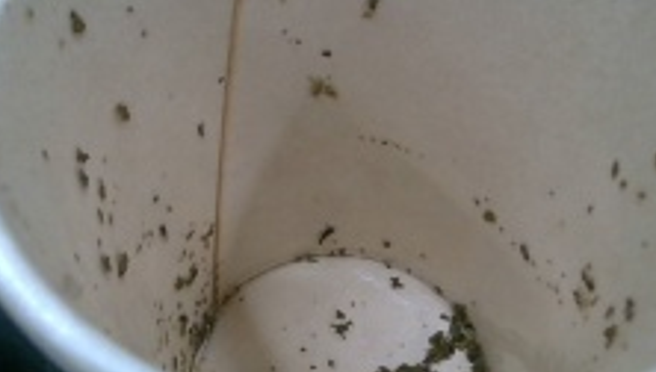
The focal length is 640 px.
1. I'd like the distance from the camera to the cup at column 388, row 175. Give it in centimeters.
Roughly 14.2 cm
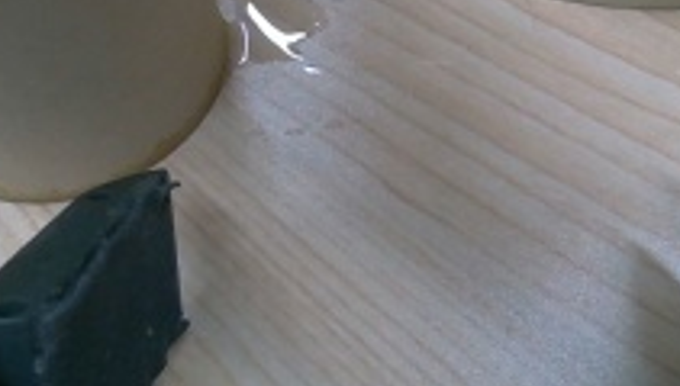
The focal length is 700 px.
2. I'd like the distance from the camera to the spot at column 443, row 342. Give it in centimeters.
Roughly 10.1 cm
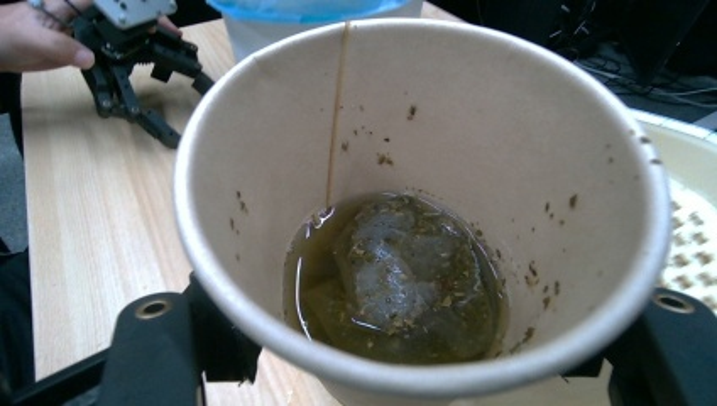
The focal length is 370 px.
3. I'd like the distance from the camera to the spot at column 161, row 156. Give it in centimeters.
Roughly 36.5 cm
